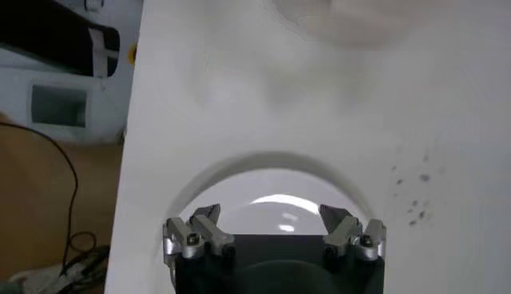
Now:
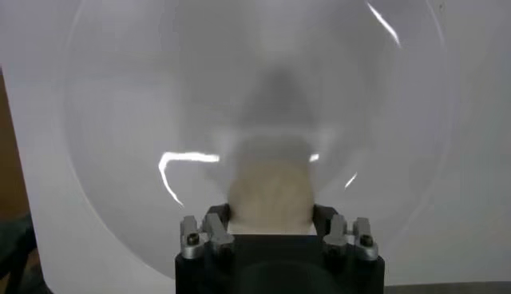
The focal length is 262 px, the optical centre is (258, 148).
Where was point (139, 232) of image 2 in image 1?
out of view
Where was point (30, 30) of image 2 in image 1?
[139, 208]
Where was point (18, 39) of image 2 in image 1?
[130, 212]
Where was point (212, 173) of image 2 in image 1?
out of view
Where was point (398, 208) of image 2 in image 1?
out of view
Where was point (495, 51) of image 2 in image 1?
[411, 253]
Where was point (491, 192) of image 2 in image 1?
out of view
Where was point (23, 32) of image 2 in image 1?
[135, 208]
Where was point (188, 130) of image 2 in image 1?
hidden
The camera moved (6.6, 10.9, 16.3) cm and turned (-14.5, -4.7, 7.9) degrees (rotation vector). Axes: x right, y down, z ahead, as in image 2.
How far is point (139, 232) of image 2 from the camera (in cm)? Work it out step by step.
In image 1: out of view, so can't triangulate
Estimated depth ≈ 23.7 cm
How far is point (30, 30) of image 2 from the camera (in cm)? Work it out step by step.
In image 1: (139, 208)
Lens distortion: small
Corrected for the turn = (139, 208) rotated by (14.5, 4.7, -7.9) degrees = (172, 153)
Parallax in x = 172 − 30 = 142 px
Pixels from centre = 172 − 258 = -86 px
Depth = (focal length × move right − pixels from centre × move ahead) / parallax = (262 × 6.6 − (-86) × 16.3) / 142 = (1729.2 − (-1401.8)) / 142 = 3131 / 142 = 22.0 cm
